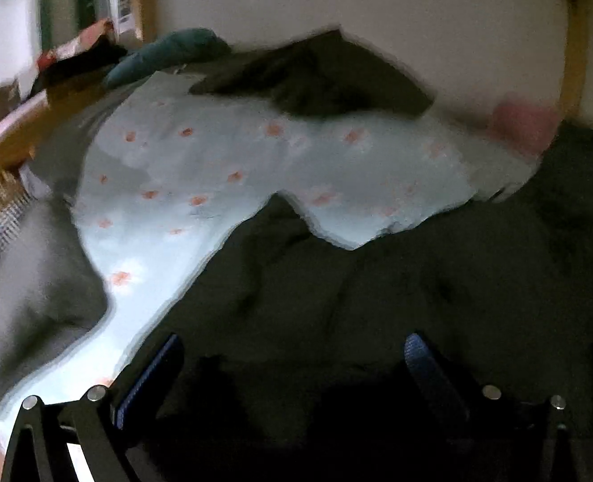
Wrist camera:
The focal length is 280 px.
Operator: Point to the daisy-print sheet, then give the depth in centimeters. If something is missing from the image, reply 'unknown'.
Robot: <192, 186>, 42.4 cm
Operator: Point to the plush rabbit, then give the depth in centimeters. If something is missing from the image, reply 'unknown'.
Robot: unknown
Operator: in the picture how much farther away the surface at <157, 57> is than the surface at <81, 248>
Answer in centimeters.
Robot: Approx. 32.3 cm
